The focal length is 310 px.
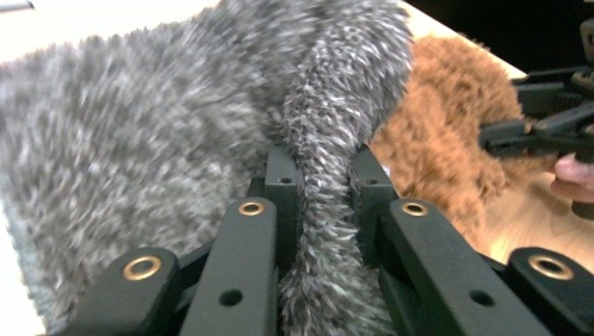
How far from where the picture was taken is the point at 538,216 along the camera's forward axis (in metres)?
0.263

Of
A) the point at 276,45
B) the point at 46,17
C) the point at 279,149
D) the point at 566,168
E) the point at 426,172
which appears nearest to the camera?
the point at 279,149

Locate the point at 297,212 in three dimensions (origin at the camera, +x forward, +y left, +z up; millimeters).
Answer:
(86, 0, -12)

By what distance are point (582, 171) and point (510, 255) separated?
0.661 ft

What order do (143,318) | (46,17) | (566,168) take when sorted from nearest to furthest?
(143,318) → (566,168) → (46,17)

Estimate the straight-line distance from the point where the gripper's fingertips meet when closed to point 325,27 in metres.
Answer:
0.048

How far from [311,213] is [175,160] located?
6.5cm

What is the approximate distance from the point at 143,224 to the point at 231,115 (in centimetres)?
5.6

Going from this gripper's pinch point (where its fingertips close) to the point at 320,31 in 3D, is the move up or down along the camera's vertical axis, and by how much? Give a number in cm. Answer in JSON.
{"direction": "up", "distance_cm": 4.7}

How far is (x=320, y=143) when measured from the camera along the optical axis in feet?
0.312

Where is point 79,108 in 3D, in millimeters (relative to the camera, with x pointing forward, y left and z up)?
(117, 84, 23)

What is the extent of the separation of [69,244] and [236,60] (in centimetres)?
9.4

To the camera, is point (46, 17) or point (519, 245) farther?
point (46, 17)

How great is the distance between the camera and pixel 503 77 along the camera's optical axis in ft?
0.648

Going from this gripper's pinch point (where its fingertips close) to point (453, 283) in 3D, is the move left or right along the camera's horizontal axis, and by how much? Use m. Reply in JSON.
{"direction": "right", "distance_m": 0.023}

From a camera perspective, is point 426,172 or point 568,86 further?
point 568,86

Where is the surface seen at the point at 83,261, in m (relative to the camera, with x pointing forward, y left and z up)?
(0.099, 0.070, -0.030)

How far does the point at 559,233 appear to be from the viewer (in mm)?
254

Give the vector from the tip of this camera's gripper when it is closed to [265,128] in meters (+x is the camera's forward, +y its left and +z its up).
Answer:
(0.024, 0.018, 0.013)

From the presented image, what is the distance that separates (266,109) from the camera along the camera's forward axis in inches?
5.18

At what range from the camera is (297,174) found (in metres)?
0.094

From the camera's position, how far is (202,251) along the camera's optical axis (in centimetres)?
7.6

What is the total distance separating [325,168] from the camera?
0.092 metres

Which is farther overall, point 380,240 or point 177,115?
point 177,115

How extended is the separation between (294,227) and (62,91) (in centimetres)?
10.7

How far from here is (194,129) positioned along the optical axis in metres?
0.128

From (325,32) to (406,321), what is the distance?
9.4cm
